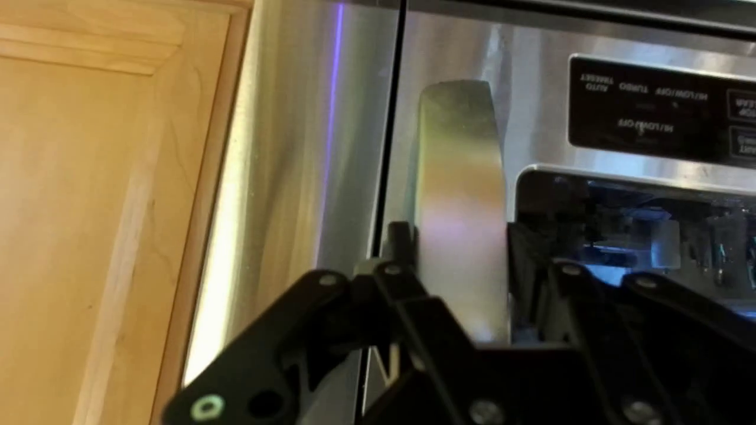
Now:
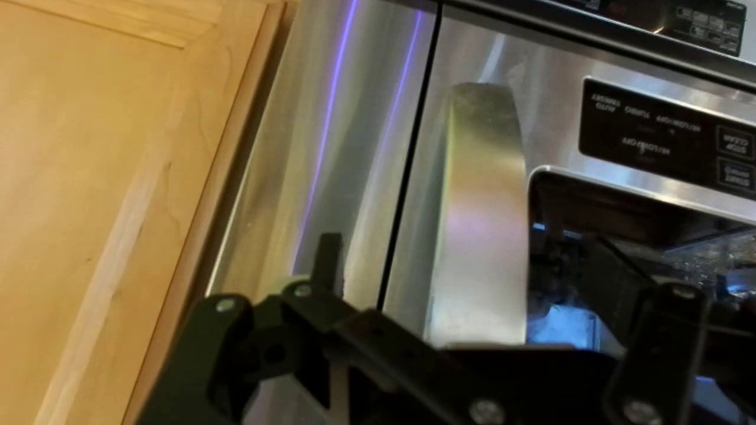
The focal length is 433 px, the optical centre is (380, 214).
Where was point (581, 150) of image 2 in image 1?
[571, 141]
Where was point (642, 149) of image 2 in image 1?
[641, 129]
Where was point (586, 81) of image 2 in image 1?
[573, 60]
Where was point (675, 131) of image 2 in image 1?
[678, 103]
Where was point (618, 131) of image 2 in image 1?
[612, 113]
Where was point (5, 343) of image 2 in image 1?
[23, 396]
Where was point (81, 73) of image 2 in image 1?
[55, 117]
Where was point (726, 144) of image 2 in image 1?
[739, 110]
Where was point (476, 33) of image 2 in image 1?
[445, 25]
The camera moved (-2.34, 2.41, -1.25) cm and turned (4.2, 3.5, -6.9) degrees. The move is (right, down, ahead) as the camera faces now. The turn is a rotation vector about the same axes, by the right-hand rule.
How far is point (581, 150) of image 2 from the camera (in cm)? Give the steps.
Same point in image 1: (571, 141)
Lens distortion: small
With the camera's turn undone = (571, 141) rotated by (-4.2, -3.5, 6.9) degrees = (544, 196)
Shift in y = 196 - 150 = 46 px
Pixels from centre = 196 - 214 = -18 px
Depth = (focal length * move down - pixels from centre * move ahead) / shift = (433 * 2.41 - (-18) * (-1.25)) / 46 = (1043.53 - 22.5) / 46 = 1021.03 / 46 = 22.2 cm
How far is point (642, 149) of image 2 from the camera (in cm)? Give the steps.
Same point in image 1: (641, 129)
Lens distortion: small
With the camera's turn undone = (641, 129) rotated by (-4.2, -3.5, 6.9) degrees = (610, 193)
Shift in y = 193 - 149 = 44 px
Pixels from centre = 193 - 214 = -21 px
Depth = (focal length * move down - pixels from centre * move ahead) / shift = (433 * 2.41 - (-21) * (-1.25)) / 44 = (1043.53 - 26.25) / 44 = 1017.28 / 44 = 23.1 cm
